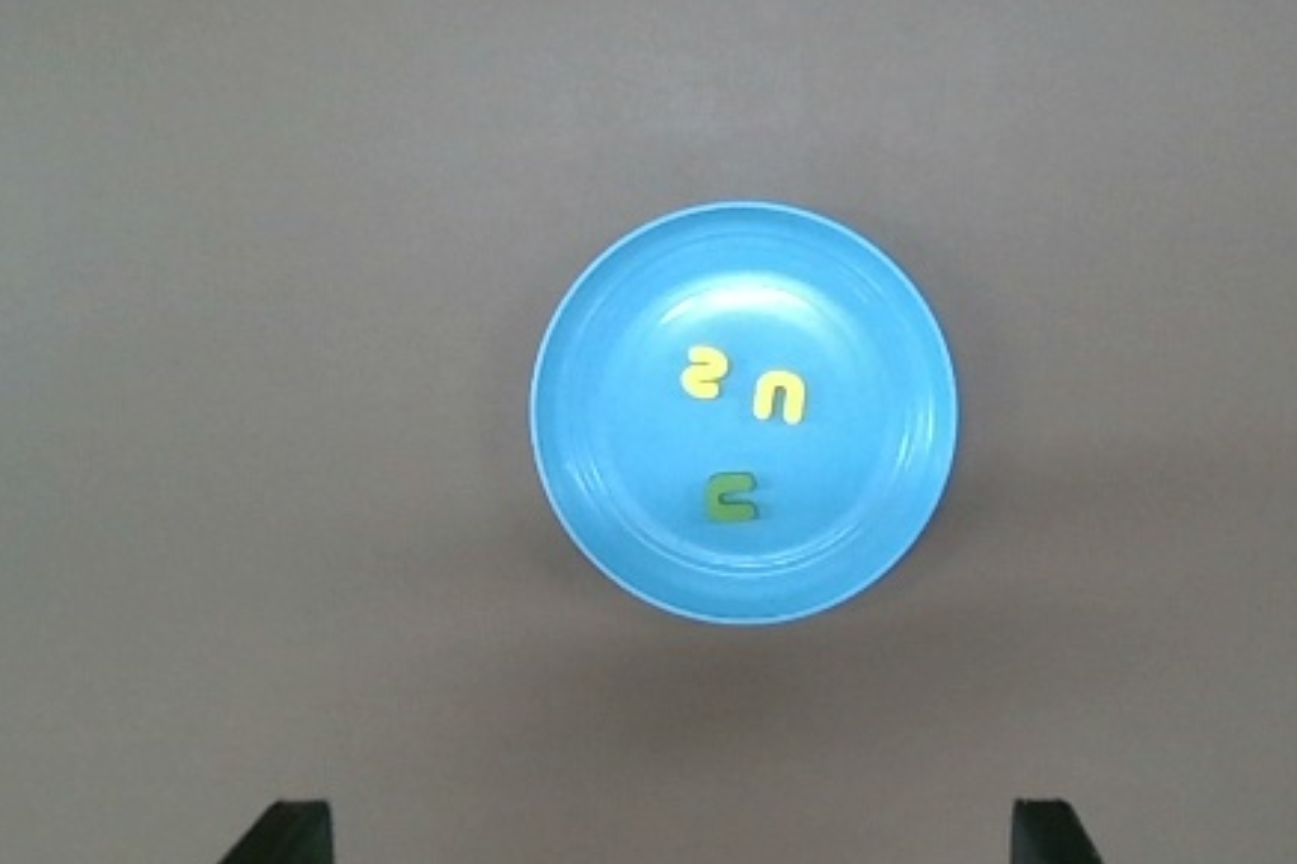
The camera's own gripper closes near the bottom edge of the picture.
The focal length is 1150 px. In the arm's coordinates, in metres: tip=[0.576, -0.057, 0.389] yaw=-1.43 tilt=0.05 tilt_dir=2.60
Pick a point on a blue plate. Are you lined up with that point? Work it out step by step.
Blue plate: pixel (743, 405)
Where the gripper would land: (754, 416)
Offset right in the image ~ -0.004 m
Offset up in the image ~ 0.005 m
Image right, in the arm's axes = (cos(yaw), sin(yaw)) = (cos(-1.43), sin(-1.43)) = (0.140, -0.990)
Image up, in the arm's axes = (-sin(yaw), cos(yaw)) = (0.990, 0.140)
Move = offset right * image right + offset up * image up = -0.004 * (0.140, -0.990) + 0.005 * (0.990, 0.140) = (0.004, 0.005) m
Goal = tip + move = (0.576, -0.057) + (0.004, 0.005) = (0.580, -0.052) m
Length of the move = sqrt(0.004**2 + 0.005**2) = 0.006 m
Lined up (within 0.02 m)? 0.006 < 0.02, so yes
